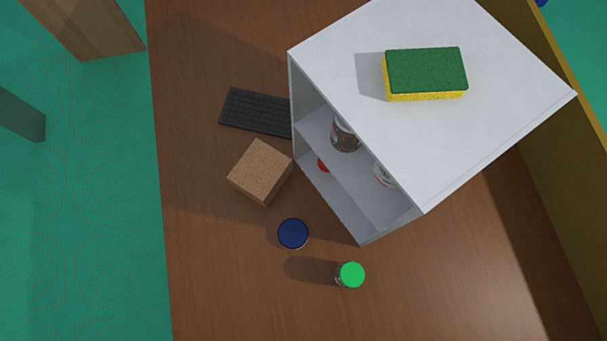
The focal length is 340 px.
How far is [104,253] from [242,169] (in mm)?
1225

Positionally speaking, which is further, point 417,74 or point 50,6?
point 50,6

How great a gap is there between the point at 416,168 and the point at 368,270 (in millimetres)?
517

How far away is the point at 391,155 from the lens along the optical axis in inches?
18.78

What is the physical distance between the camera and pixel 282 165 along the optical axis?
0.911 m

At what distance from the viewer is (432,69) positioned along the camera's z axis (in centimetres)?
48.7

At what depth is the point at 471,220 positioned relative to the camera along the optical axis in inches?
37.52

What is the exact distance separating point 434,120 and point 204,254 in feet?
2.289

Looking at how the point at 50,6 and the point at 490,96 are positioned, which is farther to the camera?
the point at 50,6

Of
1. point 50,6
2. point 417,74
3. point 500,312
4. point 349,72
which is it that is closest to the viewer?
point 417,74

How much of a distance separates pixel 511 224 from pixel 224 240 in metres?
0.808

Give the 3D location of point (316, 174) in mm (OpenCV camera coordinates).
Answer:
(37, 13, 982)

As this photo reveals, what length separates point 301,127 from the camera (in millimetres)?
759

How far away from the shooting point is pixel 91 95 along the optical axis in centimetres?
197.3

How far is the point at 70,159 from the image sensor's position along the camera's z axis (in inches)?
72.85

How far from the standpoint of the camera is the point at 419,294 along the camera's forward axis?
2.924 ft

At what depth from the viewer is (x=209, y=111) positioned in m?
1.053

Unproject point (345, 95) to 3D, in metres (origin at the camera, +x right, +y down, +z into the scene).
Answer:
(0.064, -0.112, 0.506)

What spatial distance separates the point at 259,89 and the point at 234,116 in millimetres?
127

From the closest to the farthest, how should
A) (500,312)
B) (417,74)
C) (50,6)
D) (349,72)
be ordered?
(417,74) → (349,72) → (500,312) → (50,6)

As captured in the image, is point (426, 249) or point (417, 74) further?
point (426, 249)

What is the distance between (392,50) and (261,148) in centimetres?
50.9

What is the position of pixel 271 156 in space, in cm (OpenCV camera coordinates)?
(-8.8, -3.8, 91.9)
